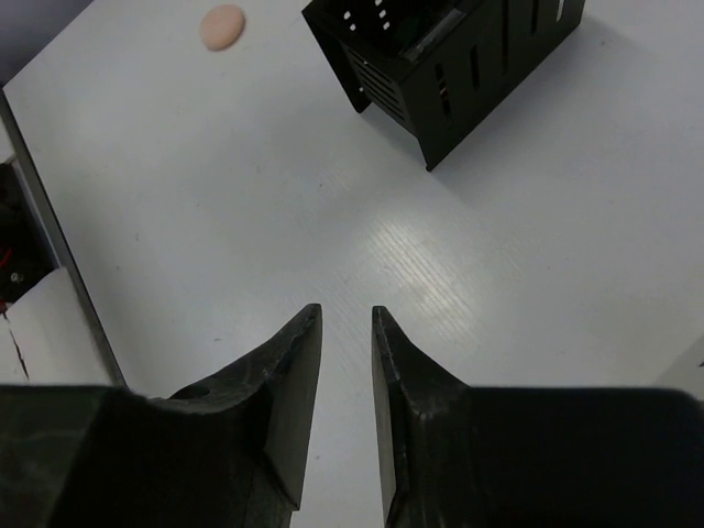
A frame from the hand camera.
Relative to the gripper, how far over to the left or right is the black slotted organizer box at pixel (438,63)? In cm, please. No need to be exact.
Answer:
Approximately 5 centimetres to the right.
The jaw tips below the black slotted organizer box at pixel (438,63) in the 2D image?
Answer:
Yep.
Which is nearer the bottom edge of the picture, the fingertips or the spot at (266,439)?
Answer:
The spot at (266,439) is closer to the bottom edge than the fingertips.
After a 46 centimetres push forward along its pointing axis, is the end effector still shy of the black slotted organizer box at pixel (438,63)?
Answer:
nope
